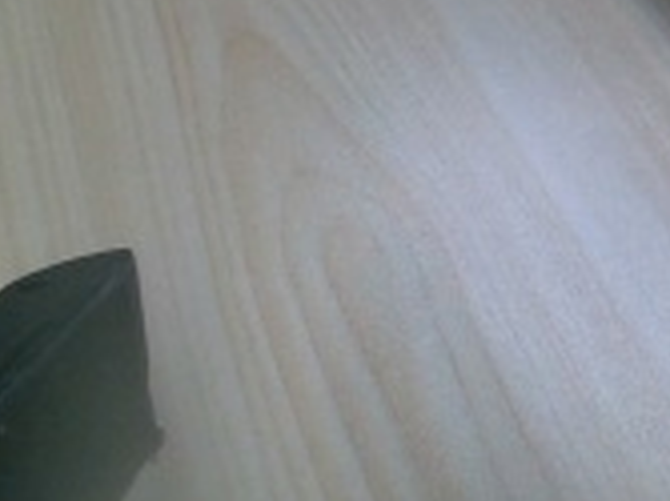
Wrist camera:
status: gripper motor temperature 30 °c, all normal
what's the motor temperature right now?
the gripper motor is at 30 °c.
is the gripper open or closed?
can't tell from this view
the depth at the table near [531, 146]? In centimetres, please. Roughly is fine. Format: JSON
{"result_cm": 15}
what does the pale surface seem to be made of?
it looks like light wood, or something with a wood-grain finish.
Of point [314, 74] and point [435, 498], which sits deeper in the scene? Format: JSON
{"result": "point [314, 74]"}
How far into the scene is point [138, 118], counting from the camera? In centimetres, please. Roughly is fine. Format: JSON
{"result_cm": 17}
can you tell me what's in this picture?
it's a blurry close-up of a pale wood-grain surface with a dark, pointed shape coming in at the lower left.
